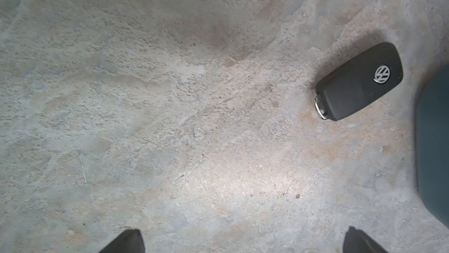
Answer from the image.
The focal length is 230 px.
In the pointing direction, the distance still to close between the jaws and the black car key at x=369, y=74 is 3.6in.
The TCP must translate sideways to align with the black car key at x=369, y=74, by 3.5in to the right.
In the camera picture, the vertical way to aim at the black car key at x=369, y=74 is up.
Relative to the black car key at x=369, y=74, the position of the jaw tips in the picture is lower.
